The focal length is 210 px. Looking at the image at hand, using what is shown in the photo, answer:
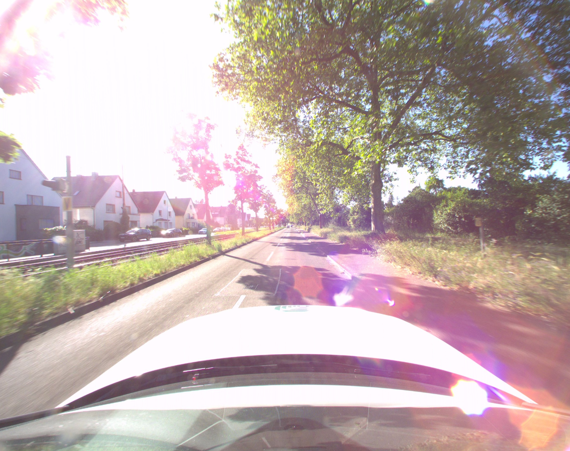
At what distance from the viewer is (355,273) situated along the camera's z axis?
6.07 metres

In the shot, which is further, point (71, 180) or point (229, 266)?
point (71, 180)

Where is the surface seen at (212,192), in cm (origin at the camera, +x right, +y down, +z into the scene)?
(-485, -201, 1357)

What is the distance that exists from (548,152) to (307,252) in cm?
1332

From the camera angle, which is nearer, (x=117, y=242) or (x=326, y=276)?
(x=326, y=276)

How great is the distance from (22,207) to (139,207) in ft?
80.8

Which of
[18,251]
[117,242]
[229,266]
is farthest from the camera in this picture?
[117,242]

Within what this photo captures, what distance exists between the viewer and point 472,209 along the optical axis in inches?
489

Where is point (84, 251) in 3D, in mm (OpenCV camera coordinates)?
(-13888, 1800, 14463)

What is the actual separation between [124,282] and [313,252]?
8.59 m

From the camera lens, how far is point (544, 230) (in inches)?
341

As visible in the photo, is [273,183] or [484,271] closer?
[484,271]

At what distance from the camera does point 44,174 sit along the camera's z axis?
2625cm

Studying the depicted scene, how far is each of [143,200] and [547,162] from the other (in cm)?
6056

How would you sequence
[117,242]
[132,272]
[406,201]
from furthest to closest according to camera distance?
[117,242], [406,201], [132,272]

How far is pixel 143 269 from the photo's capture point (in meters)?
6.37

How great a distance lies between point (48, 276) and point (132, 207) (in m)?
44.4

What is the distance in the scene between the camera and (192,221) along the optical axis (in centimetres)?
6287

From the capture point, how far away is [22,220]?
77.9 ft

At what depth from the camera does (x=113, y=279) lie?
5122 millimetres

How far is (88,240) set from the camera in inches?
597

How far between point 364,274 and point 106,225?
3859 cm

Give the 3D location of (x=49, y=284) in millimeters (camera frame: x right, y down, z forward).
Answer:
(-4660, 1162, 4150)
